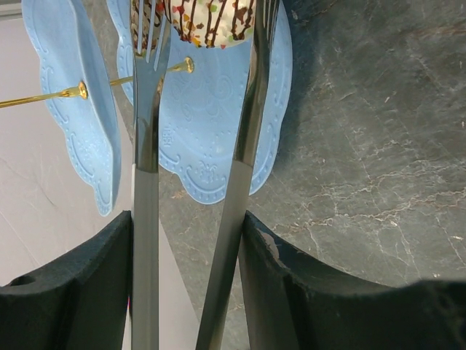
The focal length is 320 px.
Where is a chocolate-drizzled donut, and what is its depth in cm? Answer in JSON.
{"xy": [212, 22], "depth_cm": 12.7}
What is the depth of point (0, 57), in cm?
49.6
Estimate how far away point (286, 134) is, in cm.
22.7
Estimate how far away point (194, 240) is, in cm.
44.4
